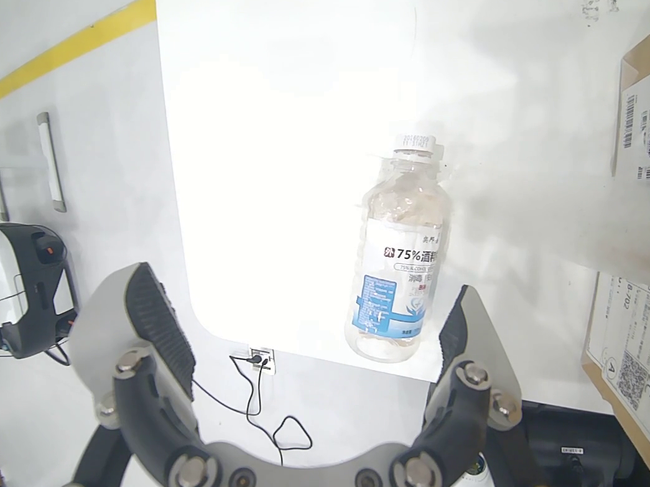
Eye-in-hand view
Reading the photo as a north-up map, which of the socket or the bottle near [406, 209] would you reach first when walking in from its northern edge?
the bottle
Looking from the camera, on which side of the socket would you find the bottle near [406, 209], left or right?
right
Sweeping your gaze from the left side of the picture, which of the socket or the bottle near [406, 209] would you notice earlier?
the socket
If they were matching objects, which would take up more pixels in this wrist-camera shot, the bottle near [406, 209] or the socket?
the bottle
